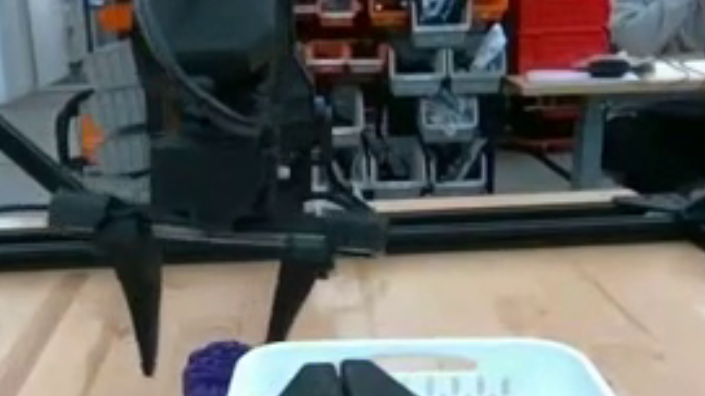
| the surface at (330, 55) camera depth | 2.36 meters |
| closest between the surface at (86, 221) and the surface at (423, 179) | the surface at (86, 221) |
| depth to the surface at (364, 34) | 2.36 meters |
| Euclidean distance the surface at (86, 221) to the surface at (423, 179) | 2.07 meters |
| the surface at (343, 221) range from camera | 0.44 meters |
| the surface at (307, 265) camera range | 0.44 meters |
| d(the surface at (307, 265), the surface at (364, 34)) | 1.97 meters |
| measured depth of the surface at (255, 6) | 0.39 meters |
